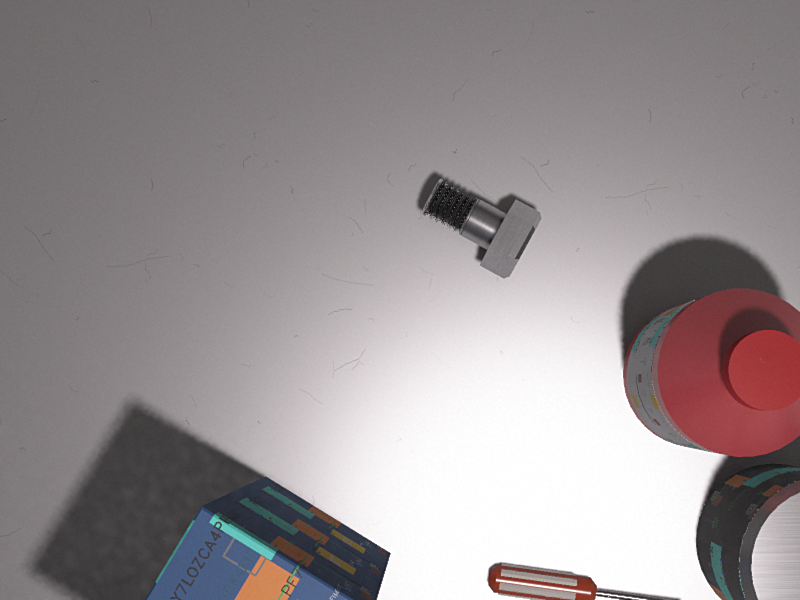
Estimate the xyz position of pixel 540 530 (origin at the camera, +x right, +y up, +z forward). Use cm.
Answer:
(6.7, -11.0, 70.7)

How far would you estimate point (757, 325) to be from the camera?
575 mm

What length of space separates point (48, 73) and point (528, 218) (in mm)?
247

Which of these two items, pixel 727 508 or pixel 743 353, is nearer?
pixel 743 353

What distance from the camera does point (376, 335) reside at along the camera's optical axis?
716 mm

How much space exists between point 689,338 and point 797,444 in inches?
5.91

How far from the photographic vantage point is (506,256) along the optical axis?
686 millimetres

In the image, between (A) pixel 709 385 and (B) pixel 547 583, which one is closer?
(A) pixel 709 385

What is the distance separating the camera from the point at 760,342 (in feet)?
1.804

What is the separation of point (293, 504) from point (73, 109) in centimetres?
22.5

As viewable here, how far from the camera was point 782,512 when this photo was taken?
1.957 ft

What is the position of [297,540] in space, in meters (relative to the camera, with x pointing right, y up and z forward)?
(-0.040, -0.093, 0.572)

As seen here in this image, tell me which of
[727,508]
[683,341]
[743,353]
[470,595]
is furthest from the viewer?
[470,595]

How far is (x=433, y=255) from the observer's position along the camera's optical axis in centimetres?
71.7

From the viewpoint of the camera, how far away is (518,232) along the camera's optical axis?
2.249 ft

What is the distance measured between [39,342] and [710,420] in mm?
329

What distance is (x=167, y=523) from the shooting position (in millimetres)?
712
